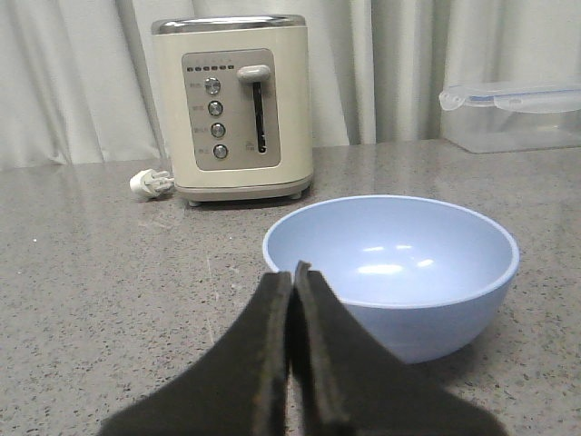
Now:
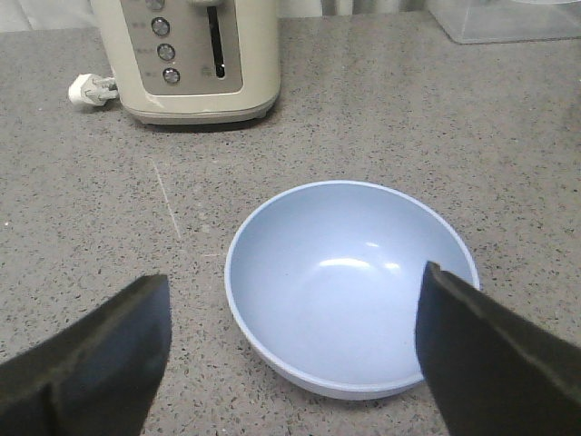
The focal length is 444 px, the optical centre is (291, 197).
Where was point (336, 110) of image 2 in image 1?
[366, 192]
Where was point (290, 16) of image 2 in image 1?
[321, 146]
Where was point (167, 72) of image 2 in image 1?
[217, 148]
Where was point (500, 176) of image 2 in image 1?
[533, 226]
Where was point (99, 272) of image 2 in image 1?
[139, 295]
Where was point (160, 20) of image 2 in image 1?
[215, 102]
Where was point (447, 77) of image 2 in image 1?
[467, 171]
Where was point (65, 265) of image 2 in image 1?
[107, 292]
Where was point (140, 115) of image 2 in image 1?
[190, 192]
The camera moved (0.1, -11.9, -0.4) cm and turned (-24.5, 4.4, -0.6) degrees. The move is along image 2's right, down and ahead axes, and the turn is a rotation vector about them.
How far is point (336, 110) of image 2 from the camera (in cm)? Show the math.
Match in image 1: (366, 192)
Lens distortion: small
With the camera's turn undone = (366, 192) rotated by (24.5, -4.4, 0.6) degrees = (338, -10)
Disparity in y = -10 - 110 = -120 px
Pixels from centre = -10 - 197 = -207 px
Depth = (focal length * move down - pixels from centre * move ahead) / disparity = (444 * (-11.9) - (-207) * (-0.4)) / (-120) = (-5283.6 - 82.8) / (-120) = -5366.4 / (-120) = 44.7 cm
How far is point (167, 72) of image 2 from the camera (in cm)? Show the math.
Match in image 1: (217, 148)
Lens distortion: small
With the camera's turn undone = (217, 148) rotated by (24.5, -4.4, 0.6) degrees = (168, -72)
Disparity in y = -72 - 72 = -144 px
Pixels from centre = -72 - 197 = -269 px
Depth = (focal length * move down - pixels from centre * move ahead) / disparity = (444 * (-11.9) - (-269) * (-0.4)) / (-144) = (-5283.6 - 107.6) / (-144) = -5391.2 / (-144) = 37.4 cm
